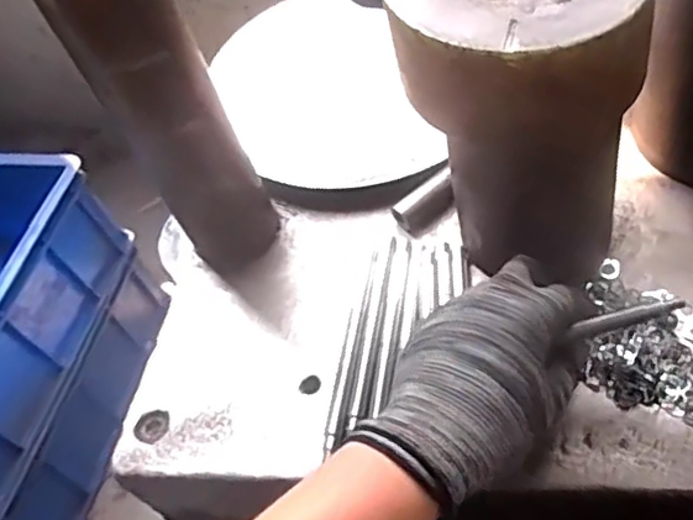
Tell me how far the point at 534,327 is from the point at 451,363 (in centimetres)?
4.9

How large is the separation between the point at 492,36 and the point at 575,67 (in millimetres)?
43

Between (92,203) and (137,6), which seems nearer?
(137,6)

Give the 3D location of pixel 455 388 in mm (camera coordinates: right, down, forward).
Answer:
(59, 67, 389)

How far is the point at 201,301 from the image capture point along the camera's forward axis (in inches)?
22.46

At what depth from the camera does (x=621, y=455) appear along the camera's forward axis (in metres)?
0.434

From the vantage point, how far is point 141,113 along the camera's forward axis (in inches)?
18.88

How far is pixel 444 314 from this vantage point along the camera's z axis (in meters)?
0.420

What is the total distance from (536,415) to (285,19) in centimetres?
46.7

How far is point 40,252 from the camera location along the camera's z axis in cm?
88.6

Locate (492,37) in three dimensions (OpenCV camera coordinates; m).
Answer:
(0.071, -0.108, 0.350)

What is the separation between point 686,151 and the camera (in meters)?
0.521

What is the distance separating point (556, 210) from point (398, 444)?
18.7cm

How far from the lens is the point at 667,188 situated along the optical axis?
0.538 meters

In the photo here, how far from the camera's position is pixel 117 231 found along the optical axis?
1.006 meters

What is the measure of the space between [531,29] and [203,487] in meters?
0.390

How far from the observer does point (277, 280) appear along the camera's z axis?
0.578 m

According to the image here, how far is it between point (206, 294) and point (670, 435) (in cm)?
33.8

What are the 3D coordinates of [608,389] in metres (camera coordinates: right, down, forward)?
(0.169, 0.084, 0.459)
